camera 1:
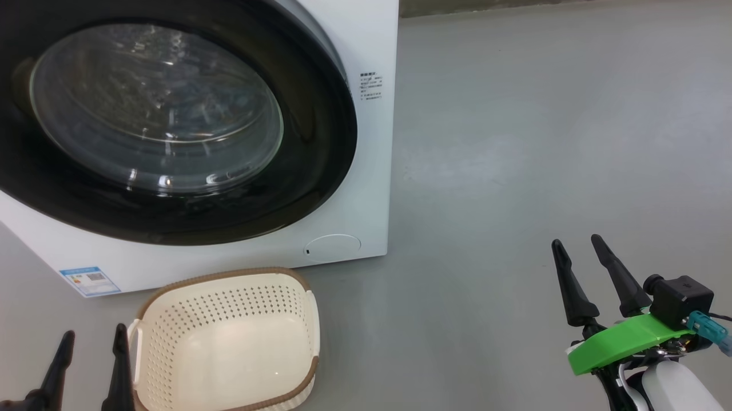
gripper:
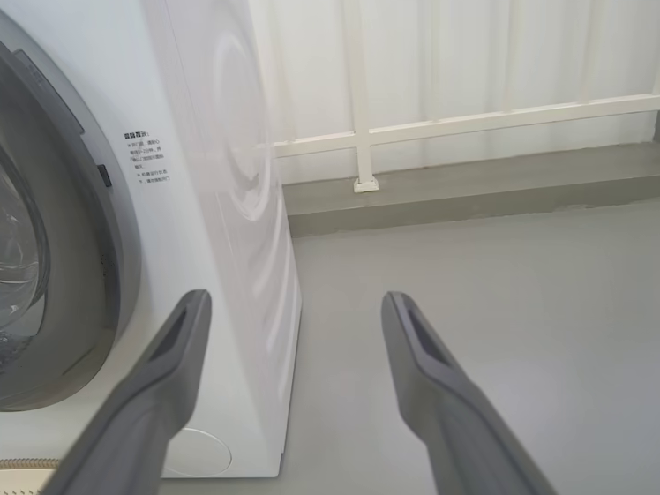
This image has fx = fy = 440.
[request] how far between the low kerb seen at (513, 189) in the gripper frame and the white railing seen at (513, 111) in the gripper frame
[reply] 0.26 meters
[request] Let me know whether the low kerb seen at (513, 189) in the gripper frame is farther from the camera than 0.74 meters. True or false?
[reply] True
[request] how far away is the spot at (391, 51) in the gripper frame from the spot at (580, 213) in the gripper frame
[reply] 0.68 meters
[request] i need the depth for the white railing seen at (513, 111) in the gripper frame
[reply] 1.33 meters
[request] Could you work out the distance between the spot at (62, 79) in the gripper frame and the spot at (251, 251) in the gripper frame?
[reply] 0.30 meters
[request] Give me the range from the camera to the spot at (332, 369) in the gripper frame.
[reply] 0.79 meters
